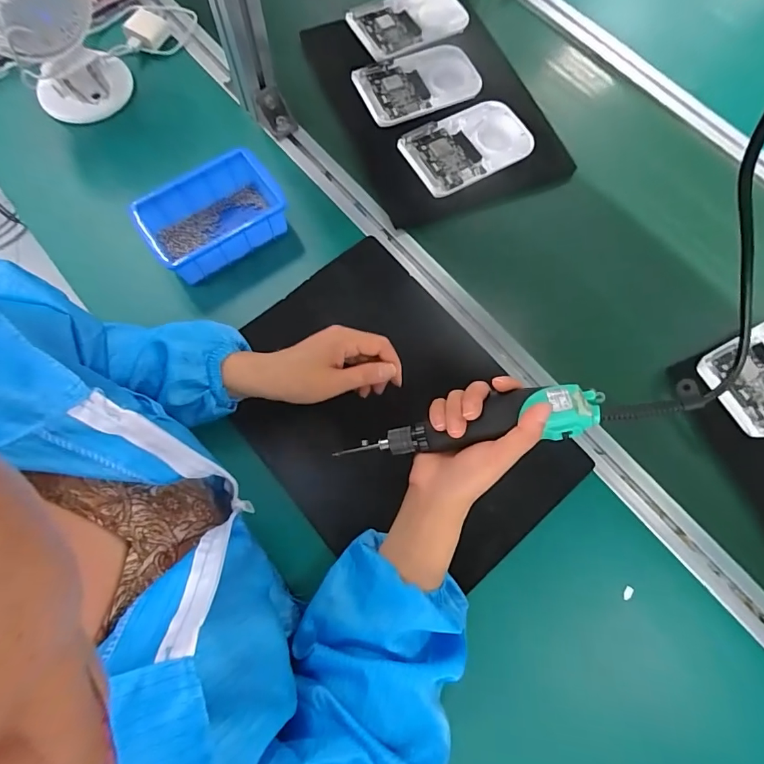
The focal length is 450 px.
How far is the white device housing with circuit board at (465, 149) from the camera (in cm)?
55.6
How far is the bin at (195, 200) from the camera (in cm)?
50.9
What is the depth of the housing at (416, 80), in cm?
58.3
